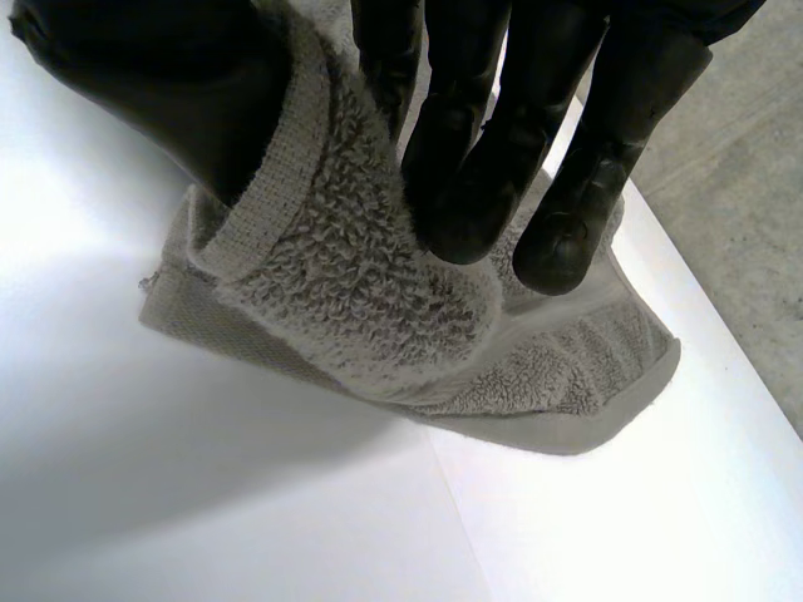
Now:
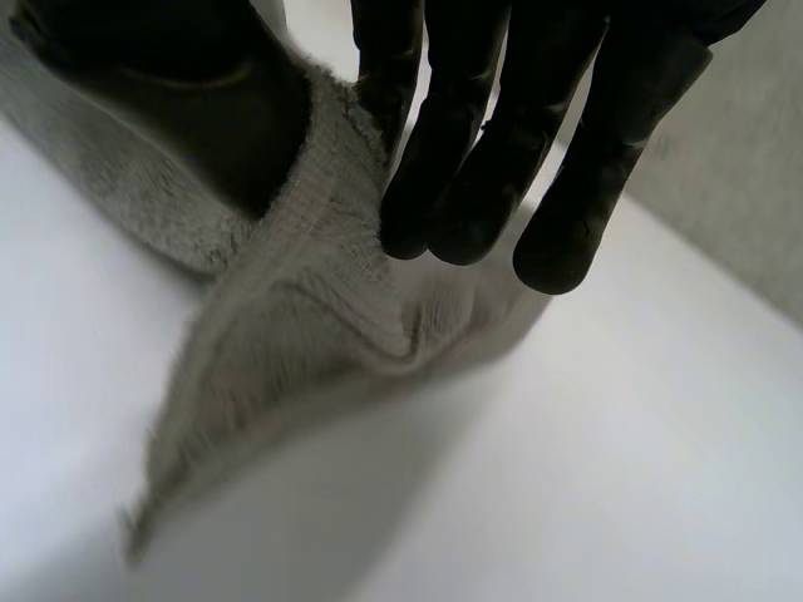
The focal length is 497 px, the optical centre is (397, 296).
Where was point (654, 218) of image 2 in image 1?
[760, 377]
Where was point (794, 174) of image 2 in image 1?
out of view
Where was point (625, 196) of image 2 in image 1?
[737, 341]
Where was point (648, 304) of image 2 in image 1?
[734, 467]
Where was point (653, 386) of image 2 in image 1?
[720, 565]
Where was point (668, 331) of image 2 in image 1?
[748, 508]
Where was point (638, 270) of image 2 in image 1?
[731, 426]
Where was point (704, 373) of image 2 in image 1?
[777, 574]
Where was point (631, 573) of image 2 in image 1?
out of view
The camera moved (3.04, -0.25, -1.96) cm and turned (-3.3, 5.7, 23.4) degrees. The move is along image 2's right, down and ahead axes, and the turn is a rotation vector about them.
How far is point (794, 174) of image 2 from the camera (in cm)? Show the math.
Same point in image 1: out of view, so can't triangulate
Estimated depth ≈ 52.7 cm
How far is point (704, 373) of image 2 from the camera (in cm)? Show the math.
Same point in image 1: (777, 574)
Lens distortion: small
Without the rotation = (777, 574) rotated by (3.3, -5.7, -23.4) degrees = (763, 373)
Shift in x = 763 - 704 = 59 px
Pixels from centre = 763 - 397 = 366 px
Depth = (focal length × move right - pixels from centre × move ahead) / shift = (497 × 3.04 - 366 × (-1.96)) / 59 = (1510.88 - (-717.36)) / 59 = 2228.24 / 59 = 37.8 cm
